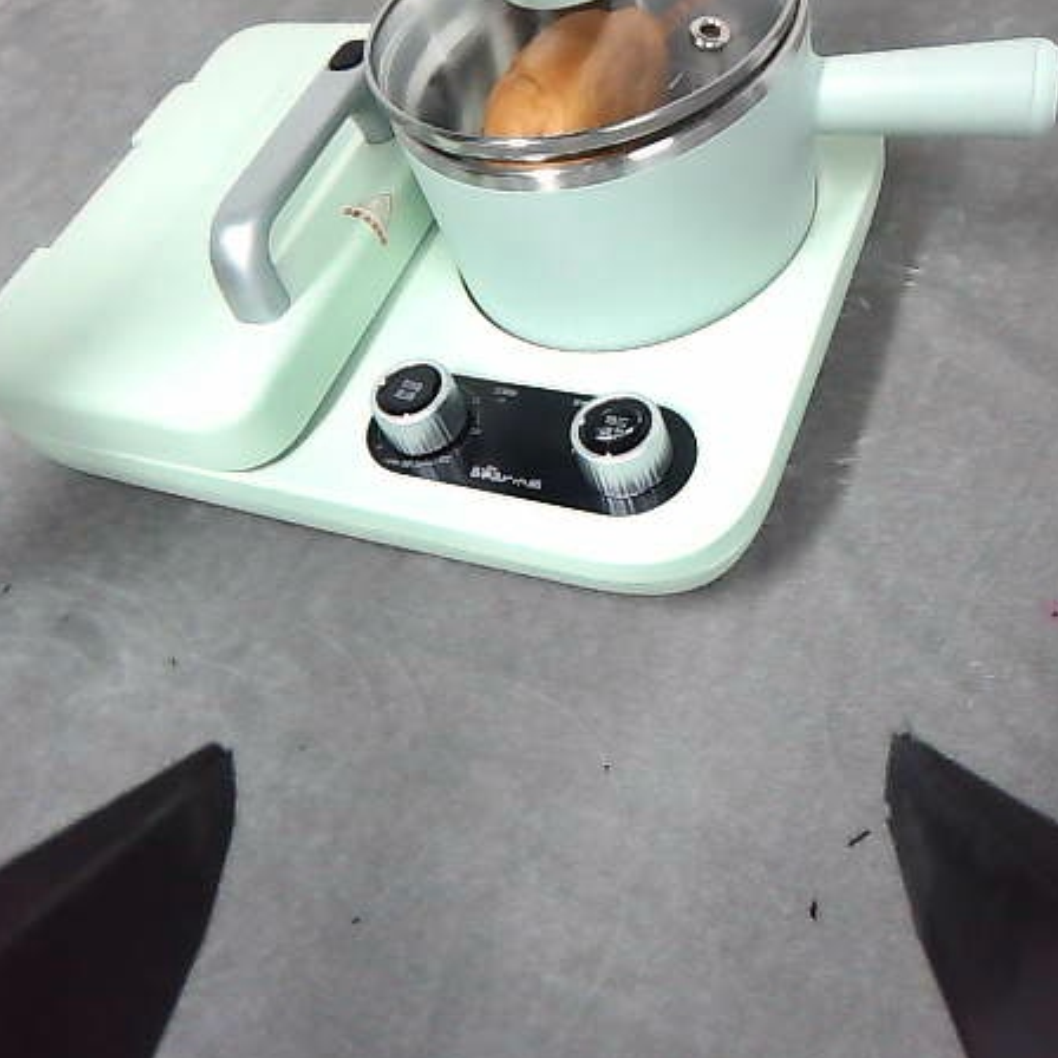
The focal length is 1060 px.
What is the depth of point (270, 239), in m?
0.422
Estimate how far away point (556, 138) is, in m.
0.340
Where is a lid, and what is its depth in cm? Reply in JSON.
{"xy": [480, 74], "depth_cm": 40.0}
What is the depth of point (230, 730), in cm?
42.3
